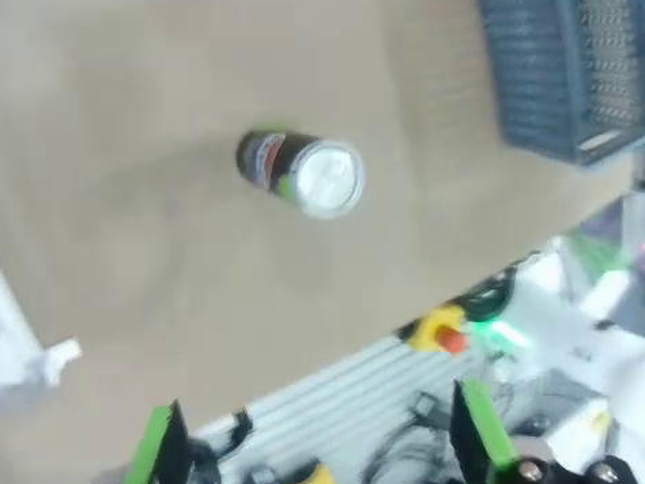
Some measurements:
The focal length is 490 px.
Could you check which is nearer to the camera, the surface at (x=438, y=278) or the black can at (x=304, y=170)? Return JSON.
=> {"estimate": "black can at (x=304, y=170)"}
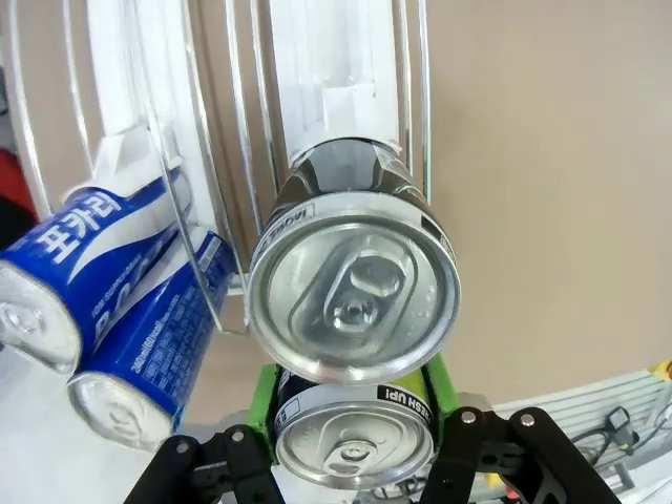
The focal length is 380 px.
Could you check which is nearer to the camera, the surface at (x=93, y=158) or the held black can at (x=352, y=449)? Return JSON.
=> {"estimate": "held black can at (x=352, y=449)"}
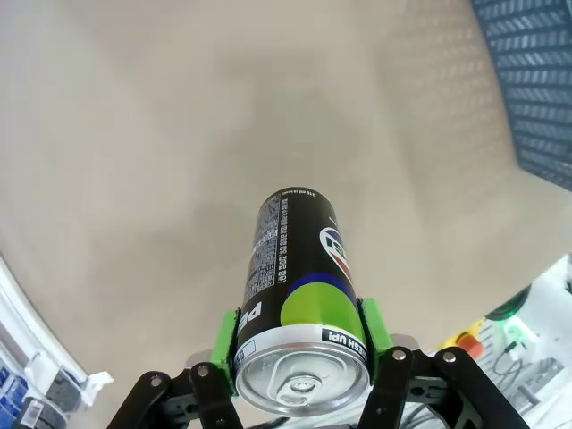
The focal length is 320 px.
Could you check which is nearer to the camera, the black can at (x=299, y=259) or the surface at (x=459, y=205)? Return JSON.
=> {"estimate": "black can at (x=299, y=259)"}
